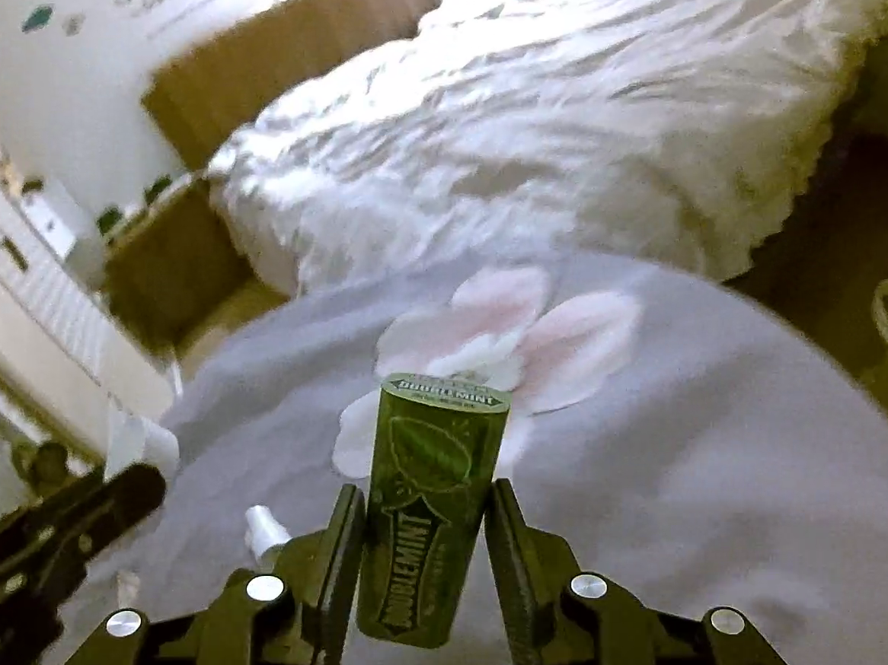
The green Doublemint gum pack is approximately 0.028 m in width.
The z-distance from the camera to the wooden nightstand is 1.707 m.
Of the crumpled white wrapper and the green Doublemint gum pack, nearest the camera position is the green Doublemint gum pack.
